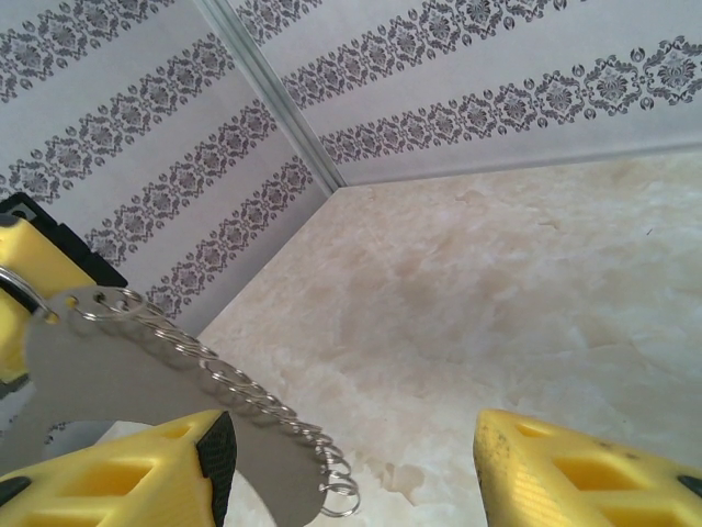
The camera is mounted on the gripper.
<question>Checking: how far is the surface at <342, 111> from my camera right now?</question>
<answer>about 79.1 centimeters</answer>
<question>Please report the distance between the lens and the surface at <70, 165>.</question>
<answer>about 66.2 centimeters</answer>
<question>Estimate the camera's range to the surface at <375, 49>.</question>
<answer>about 64.6 centimeters</answer>
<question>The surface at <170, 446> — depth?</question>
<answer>about 7.4 centimeters</answer>
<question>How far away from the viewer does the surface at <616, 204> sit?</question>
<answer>about 44.3 centimeters</answer>
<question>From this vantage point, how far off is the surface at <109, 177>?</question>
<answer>about 69.6 centimeters</answer>
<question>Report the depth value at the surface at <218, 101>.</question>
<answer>about 79.6 centimeters</answer>
